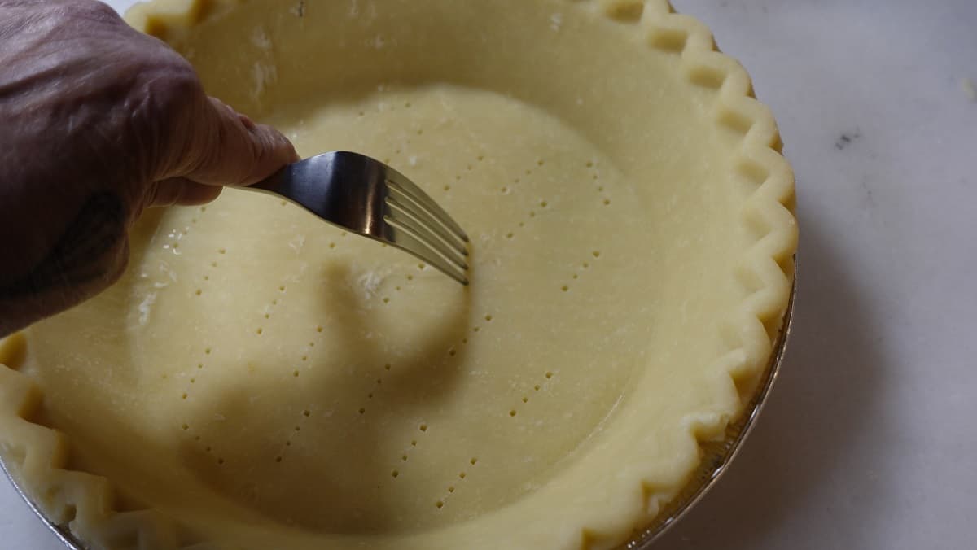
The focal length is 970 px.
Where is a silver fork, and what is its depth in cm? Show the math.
Pixel: (373, 206)
Edge pixels: (285, 167), (467, 251)
Apparent size = sqrt((467 - 285)^2 + (251 - 167)^2) = 200 px
Actual size ≈ 6.7 cm
Distance = focal length * actual size / apparent size = 970 * 6.7 / 200 = 32.5 cm
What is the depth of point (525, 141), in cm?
37.8
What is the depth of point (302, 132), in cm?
38.7
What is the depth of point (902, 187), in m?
0.388
